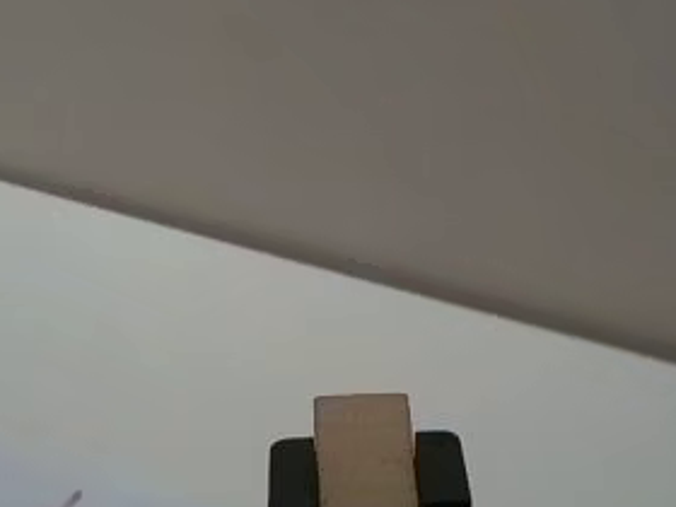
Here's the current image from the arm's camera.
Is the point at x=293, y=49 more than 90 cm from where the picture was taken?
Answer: no
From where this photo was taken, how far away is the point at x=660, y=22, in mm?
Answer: It's about 338 mm away.
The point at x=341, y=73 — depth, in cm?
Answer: That's 39.2 cm.
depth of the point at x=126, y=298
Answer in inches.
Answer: Maybe 16.1 in.
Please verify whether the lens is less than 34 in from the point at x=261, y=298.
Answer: yes
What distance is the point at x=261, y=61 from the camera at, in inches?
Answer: Somewhere near 15.8 in.
